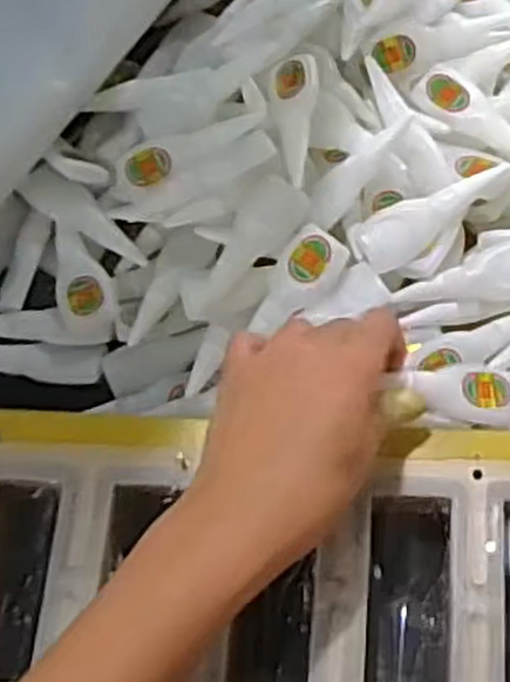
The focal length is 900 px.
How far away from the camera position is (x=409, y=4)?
54.1cm

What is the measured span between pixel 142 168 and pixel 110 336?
0.306 ft

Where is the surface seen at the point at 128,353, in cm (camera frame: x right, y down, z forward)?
(-6.7, 0.8, 49.8)

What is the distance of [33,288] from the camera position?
0.520 metres

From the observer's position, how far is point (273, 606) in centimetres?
40.5

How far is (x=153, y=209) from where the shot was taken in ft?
1.651

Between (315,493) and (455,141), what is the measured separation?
231 millimetres

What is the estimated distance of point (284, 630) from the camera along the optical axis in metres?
0.401

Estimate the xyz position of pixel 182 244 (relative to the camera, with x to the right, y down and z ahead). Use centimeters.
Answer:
(-3.9, -5.3, 51.2)

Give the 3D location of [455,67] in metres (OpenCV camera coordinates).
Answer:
(0.113, -0.153, 0.502)

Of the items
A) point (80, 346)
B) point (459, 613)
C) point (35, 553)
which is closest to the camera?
point (459, 613)

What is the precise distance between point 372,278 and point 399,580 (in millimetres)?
156

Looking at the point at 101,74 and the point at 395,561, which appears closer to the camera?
the point at 395,561

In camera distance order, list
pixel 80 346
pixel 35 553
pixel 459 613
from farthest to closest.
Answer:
pixel 80 346 → pixel 35 553 → pixel 459 613

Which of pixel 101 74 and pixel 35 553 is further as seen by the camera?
pixel 101 74

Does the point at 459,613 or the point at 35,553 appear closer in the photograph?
the point at 459,613

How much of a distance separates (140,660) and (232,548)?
5.0 centimetres

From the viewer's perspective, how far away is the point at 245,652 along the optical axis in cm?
39.8

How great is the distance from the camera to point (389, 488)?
0.419 m

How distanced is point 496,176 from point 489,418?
13.2cm

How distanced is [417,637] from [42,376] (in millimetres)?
242

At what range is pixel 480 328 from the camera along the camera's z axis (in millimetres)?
460

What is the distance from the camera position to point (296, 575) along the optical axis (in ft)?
1.340
